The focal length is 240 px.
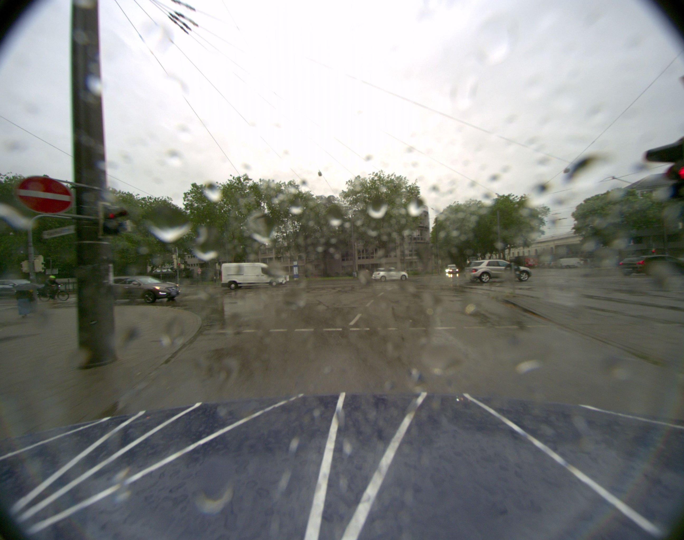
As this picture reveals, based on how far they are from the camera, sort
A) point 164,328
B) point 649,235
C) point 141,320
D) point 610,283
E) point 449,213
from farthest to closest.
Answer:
point 449,213
point 649,235
point 610,283
point 141,320
point 164,328

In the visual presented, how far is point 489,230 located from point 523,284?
50.4 meters

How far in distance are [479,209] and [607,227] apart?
21.9m

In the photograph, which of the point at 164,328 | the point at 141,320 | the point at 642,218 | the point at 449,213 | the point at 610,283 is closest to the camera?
the point at 164,328

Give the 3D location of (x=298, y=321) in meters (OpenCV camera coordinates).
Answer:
(-1.51, 1.62, 8.03)

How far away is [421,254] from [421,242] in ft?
9.56

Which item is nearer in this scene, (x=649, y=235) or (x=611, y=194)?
(x=611, y=194)

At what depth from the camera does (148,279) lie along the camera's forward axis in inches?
627

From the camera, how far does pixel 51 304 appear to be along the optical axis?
652 inches

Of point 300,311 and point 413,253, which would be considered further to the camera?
point 413,253

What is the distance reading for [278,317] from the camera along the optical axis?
348 inches

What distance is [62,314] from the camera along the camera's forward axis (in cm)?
1203

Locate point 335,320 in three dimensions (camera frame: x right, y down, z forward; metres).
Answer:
(-0.26, 1.56, 7.80)

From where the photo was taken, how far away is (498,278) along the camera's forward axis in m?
18.3

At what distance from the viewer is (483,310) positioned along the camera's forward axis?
27.6ft

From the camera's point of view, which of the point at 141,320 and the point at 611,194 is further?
the point at 611,194

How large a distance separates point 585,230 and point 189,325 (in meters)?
60.4

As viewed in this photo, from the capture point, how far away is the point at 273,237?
149 ft

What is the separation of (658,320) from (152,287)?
841 inches

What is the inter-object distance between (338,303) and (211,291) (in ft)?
52.1

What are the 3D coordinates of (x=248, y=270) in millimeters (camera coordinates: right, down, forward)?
(-8779, -160, 22283)

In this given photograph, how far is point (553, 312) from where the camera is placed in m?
7.20

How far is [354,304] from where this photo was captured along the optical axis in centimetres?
1097
